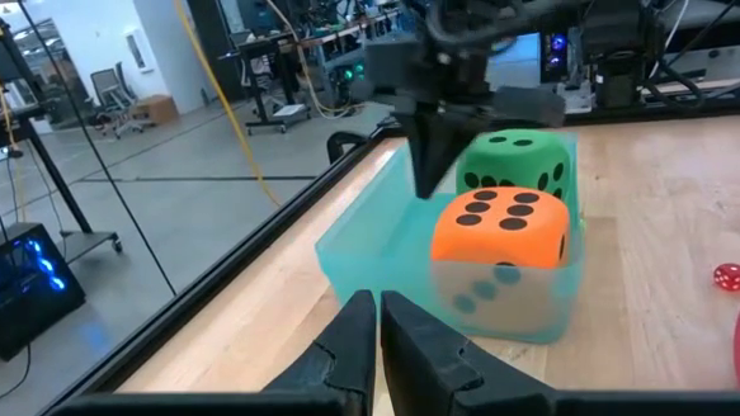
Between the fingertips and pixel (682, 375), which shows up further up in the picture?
the fingertips

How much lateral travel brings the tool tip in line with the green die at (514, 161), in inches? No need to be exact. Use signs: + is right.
6

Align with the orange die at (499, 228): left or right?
right

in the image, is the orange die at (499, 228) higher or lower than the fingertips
higher

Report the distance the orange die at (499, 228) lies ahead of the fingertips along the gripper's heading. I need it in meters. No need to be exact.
0.15

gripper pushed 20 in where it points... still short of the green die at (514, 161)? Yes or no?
no

